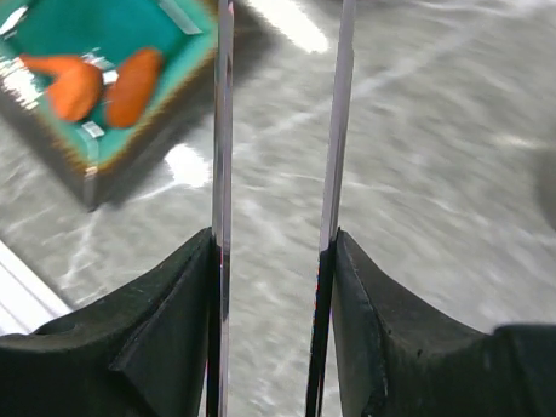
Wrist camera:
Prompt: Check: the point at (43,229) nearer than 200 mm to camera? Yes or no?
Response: No.

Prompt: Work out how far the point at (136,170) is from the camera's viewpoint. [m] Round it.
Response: Maybe 0.40 m.

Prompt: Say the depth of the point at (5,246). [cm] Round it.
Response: 43 cm, roughly.

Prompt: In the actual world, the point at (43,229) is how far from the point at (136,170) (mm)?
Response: My estimate is 104 mm.

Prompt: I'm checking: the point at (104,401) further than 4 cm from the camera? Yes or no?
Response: Yes.

